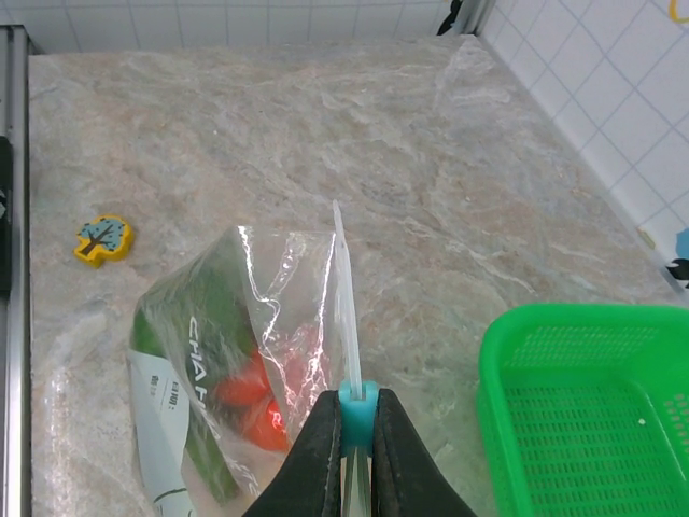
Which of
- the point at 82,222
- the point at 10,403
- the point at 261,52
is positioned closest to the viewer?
the point at 10,403

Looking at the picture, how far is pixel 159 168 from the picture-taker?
48.7 cm

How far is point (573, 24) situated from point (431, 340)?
546 millimetres

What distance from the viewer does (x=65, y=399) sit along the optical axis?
0.35 meters

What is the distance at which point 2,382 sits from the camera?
1.133 ft

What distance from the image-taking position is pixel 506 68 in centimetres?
73.6

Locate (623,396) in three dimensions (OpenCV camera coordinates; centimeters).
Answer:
(28.6, 14.3, 43.3)

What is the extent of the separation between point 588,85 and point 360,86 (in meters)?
0.34

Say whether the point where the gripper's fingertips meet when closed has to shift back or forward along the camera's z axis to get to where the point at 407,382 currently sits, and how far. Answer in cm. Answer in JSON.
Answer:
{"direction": "forward", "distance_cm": 31.1}

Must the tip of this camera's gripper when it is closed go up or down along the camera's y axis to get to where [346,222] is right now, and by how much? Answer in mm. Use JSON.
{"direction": "up", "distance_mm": 78}

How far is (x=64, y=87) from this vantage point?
0.53m

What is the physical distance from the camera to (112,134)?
50.2 centimetres

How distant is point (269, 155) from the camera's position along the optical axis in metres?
0.53

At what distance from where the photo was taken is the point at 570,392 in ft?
1.39

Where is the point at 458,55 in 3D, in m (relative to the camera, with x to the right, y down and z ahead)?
(0.189, -0.352, 0.723)

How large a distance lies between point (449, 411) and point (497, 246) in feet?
0.71

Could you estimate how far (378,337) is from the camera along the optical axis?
1.395ft

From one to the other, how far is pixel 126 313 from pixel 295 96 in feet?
1.22

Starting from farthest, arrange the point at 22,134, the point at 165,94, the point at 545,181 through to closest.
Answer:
the point at 545,181 → the point at 165,94 → the point at 22,134

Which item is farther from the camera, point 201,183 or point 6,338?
point 201,183

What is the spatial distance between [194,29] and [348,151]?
0.33 m

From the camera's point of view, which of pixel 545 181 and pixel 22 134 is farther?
pixel 545 181

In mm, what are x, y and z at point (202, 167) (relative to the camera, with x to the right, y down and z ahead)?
(-173, -109, 499)

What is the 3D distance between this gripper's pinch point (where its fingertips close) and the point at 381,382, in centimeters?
31.9

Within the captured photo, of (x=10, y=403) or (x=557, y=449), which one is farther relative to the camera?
(x=557, y=449)

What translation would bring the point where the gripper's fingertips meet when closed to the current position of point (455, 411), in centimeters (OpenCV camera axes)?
(10.0, 11.1, 30.5)

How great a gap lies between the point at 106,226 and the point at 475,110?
53.5cm
